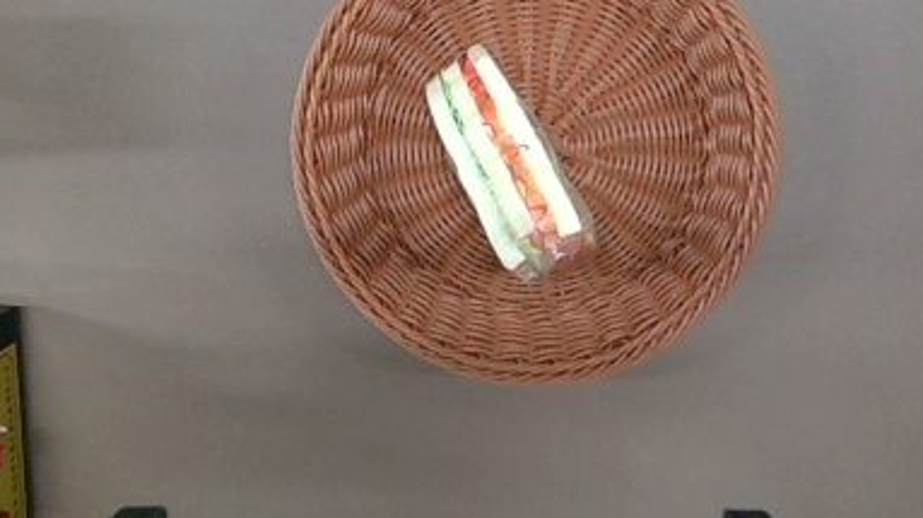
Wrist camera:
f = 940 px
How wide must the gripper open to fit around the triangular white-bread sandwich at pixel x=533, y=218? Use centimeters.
5.3cm.
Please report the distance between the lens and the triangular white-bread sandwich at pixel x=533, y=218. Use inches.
19.8in.
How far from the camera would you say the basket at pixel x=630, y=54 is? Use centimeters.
59.0cm.
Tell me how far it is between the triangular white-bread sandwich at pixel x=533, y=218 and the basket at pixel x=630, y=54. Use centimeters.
14.9cm.
